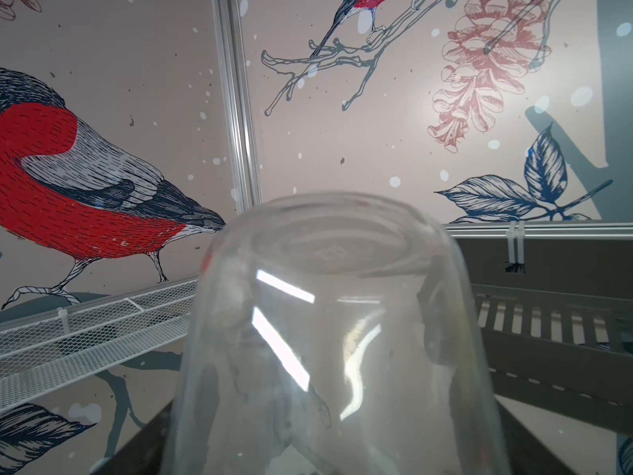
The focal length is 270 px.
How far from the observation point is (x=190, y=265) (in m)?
0.515

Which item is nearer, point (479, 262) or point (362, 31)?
point (479, 262)

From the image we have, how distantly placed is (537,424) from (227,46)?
2.475 feet

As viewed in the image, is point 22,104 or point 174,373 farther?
point 174,373

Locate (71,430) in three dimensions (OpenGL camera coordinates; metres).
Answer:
(-0.340, -0.250, -0.396)

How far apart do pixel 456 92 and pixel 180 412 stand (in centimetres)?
39.4

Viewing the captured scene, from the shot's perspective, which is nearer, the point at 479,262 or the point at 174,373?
the point at 479,262

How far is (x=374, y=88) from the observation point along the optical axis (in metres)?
0.393

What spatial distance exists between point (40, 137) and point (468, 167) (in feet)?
1.850

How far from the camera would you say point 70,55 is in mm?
395

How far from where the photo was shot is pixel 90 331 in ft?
1.230

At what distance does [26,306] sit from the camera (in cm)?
36.7

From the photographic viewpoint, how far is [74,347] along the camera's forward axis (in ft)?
1.198

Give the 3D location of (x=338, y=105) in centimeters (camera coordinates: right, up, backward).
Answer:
(3.8, 20.2, -43.6)

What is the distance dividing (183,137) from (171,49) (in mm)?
142

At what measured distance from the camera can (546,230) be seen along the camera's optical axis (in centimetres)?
23.9

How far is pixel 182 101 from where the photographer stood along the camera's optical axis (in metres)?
0.501
